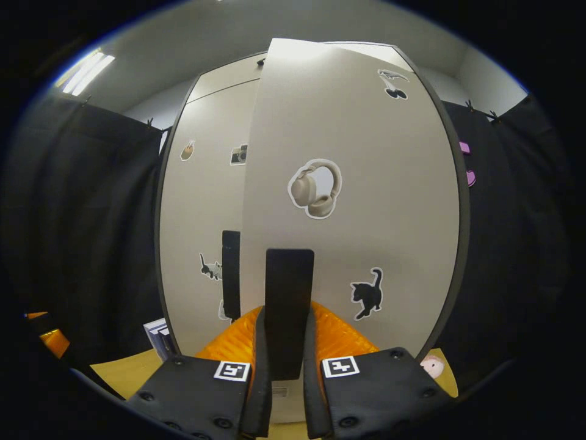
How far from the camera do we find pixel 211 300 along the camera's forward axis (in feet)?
0.973

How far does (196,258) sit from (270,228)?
22.1cm

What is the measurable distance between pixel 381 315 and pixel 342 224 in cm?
9.5

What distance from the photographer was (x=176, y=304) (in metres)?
0.333

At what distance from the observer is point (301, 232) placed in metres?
0.148

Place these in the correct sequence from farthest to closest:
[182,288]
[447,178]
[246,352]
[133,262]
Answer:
[133,262]
[182,288]
[447,178]
[246,352]

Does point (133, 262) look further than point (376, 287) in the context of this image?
Yes

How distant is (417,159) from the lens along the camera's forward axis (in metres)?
0.140

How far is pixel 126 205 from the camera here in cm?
78.9

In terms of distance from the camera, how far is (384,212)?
0.465ft

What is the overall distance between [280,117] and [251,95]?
208mm

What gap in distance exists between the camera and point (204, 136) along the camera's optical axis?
1.016ft

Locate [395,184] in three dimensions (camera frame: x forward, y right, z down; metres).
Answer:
(0.142, 0.084, -0.033)

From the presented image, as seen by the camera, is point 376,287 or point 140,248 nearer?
point 376,287

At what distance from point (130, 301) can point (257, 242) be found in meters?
1.205

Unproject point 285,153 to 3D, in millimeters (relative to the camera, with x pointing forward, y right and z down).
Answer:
(157, -6, -65)

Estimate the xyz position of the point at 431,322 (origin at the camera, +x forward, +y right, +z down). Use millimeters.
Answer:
(123, 131, 106)

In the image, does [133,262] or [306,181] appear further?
[133,262]

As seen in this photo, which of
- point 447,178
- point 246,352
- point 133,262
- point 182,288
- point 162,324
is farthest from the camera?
point 133,262

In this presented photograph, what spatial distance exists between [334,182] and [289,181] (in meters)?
0.036

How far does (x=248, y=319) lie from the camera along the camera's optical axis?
0.117 metres

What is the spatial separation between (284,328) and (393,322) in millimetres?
97

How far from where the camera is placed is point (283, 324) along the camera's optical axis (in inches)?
4.36
